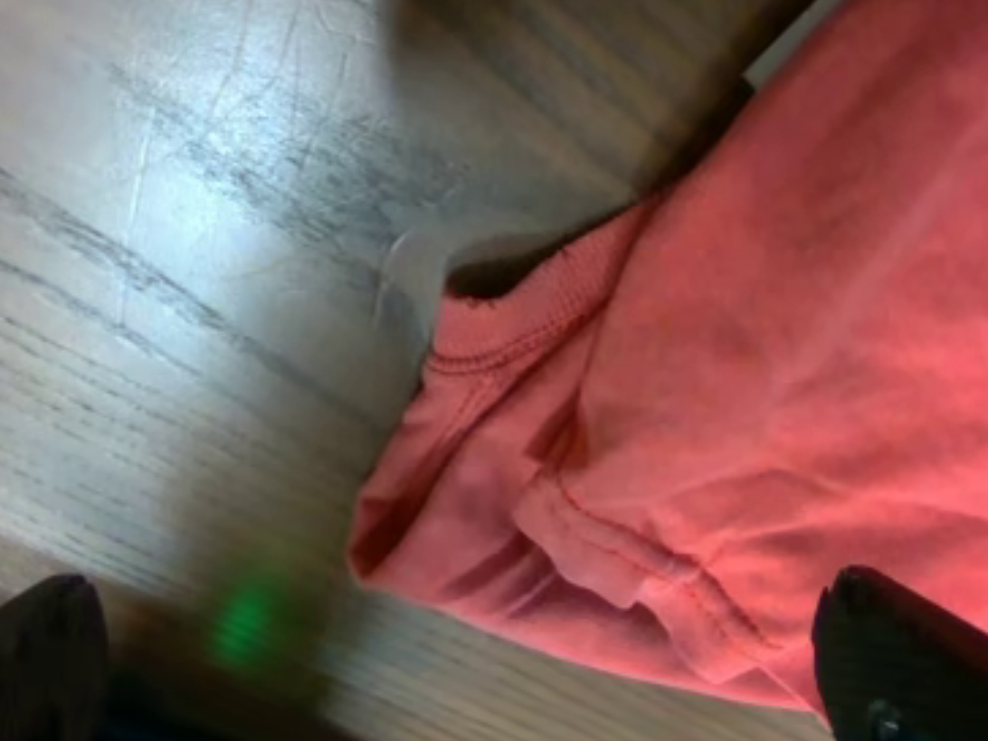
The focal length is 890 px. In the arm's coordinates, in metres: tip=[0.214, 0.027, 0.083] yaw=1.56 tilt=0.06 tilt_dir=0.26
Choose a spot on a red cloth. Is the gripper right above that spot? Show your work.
Red cloth: at (929, 356)
Where the gripper would land: (452, 239)
Offset right in the picture ≈ 0.090 m
Offset up in the picture ≈ -0.012 m
Picture right, in the arm's axes = (cos(yaw), sin(yaw)) = (cos(1.56), sin(1.56)) = (0.011, 1.000)
Picture up, in the arm's axes = (-sin(yaw), cos(yaw)) = (-1.000, 0.011)
Move = offset right × picture right + offset up × picture up = 0.090 × (0.011, 1.000) + (-0.012) × (-1.000, 0.011) = (0.013, 0.090) m
Target = tip + move = (0.214, 0.027) + (0.013, 0.090) = (0.227, 0.117) m
Distance to move = √(0.013² + 0.090²) = 0.091 m
Lined up (within 0.02 m)? 0.091 ≥ 0.02, so no
